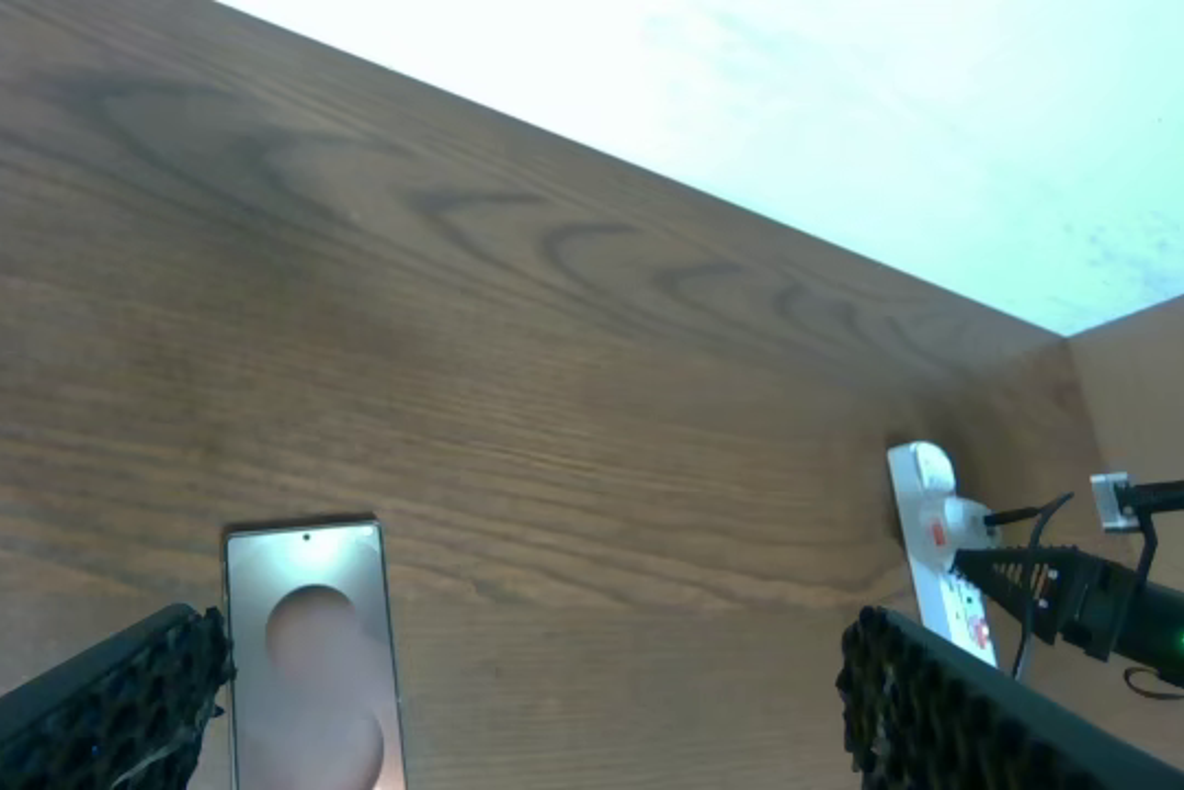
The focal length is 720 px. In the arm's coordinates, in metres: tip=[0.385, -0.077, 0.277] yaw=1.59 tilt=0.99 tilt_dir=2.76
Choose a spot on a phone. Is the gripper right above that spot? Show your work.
Phone: at (314, 701)
Where the gripper would land: (207, 688)
Error right in the image ≈ 0.047 m
Error up in the image ≈ -0.004 m
Image right, in the arm's axes = (cos(yaw), sin(yaw)) = (cos(1.59), sin(1.59)) = (-0.019, 1.000)
Image up, in the arm's axes = (-sin(yaw), cos(yaw)) = (-1.000, -0.019)
Move = error right × image right + error up × image up = 0.047 × (-0.019, 1.000) + (-0.004) × (-1.000, -0.019) = (0.003, 0.047) m
New position = tip + move = (0.385, -0.077) + (0.003, 0.047) = (0.388, -0.030) m
Length of the move = √(0.003² + 0.047²) = 0.047 m
Lined up (within 0.02 m)? 0.047 ≥ 0.02, so no
